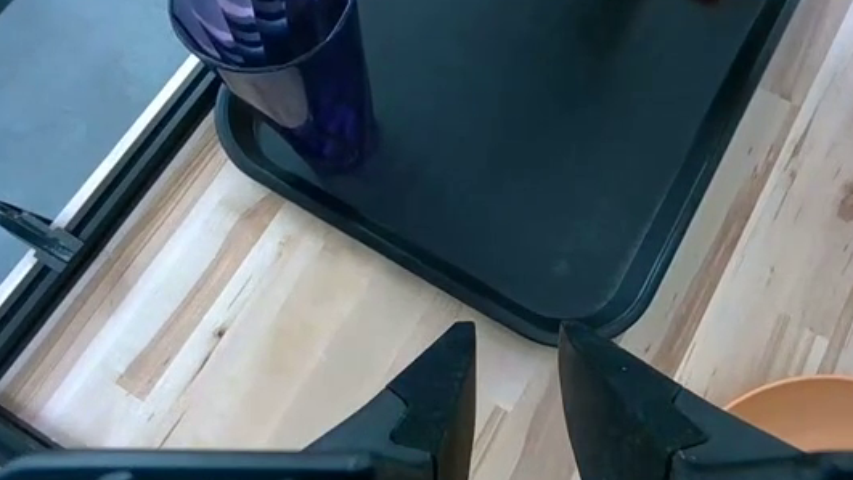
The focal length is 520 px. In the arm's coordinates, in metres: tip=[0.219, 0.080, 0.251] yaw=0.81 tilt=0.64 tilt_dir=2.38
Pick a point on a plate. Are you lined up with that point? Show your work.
Plate: pixel (834, 405)
Going straight down, the gripper lands at: (492, 391)
Offset right in the image: about 0.232 m
Offset up in the image: about -0.011 m
Image right, in the arm's axes = (cos(yaw), sin(yaw)) = (cos(0.81), sin(0.81)) = (0.689, 0.724)
Image up, in the arm's axes = (-sin(yaw), cos(yaw)) = (-0.724, 0.689)
Move = offset right * image right + offset up * image up = 0.232 * (0.689, 0.724) + (-0.011) * (-0.724, 0.689) = (0.168, 0.160) m
New position = tip + move = (0.219, 0.080) + (0.168, 0.160) = (0.387, 0.240) m
Distance to move = sqrt(0.168^2 + 0.160^2) = 0.232 m
Lined up (within 0.02 m)? 0.232 >= 0.02, so no
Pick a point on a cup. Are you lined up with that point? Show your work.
Cup: pixel (272, 44)
Going straight down, the gripper lands at: (492, 391)
Offset right in the image: about -0.106 m
Offset up in the image: about 0.152 m
Image right, in the arm's axes = (cos(yaw), sin(yaw)) = (cos(0.81), sin(0.81)) = (0.689, 0.724)
Image up, in the arm's axes = (-sin(yaw), cos(yaw)) = (-0.724, 0.689)
Move = offset right * image right + offset up * image up = -0.106 * (0.689, 0.724) + 0.152 * (-0.724, 0.689) = (-0.183, 0.028) m
New position = tip + move = (0.219, 0.080) + (-0.183, 0.028) = (0.036, 0.108) m
Distance to move = sqrt((-0.183)^2 + 0.028^2) = 0.185 m
Lined up (within 0.02 m)? 0.185 >= 0.02, so no
